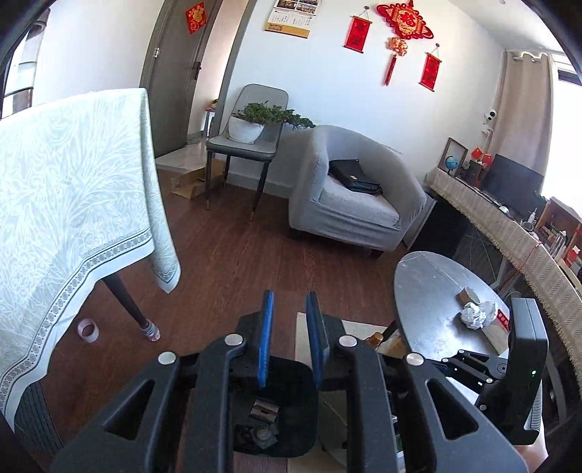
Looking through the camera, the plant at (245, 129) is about 1144 mm away.
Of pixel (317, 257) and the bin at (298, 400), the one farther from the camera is pixel (317, 257).
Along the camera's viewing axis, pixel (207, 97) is 2301 mm out.
